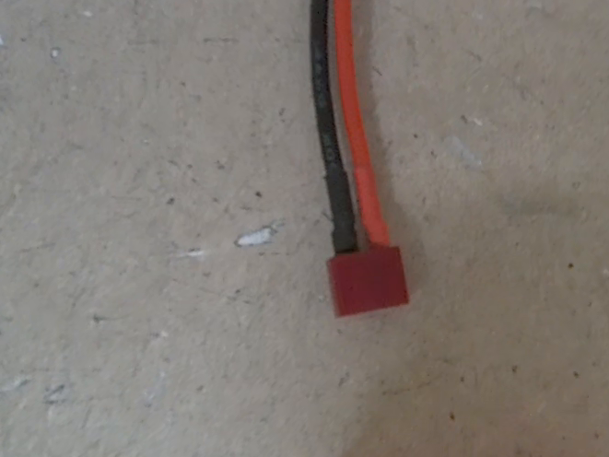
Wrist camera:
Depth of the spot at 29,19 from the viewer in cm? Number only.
14.6
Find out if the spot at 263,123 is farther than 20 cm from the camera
no
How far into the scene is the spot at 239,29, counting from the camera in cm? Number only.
13.6
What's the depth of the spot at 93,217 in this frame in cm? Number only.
13.7
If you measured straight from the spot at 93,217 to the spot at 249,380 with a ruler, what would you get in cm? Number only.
4.3
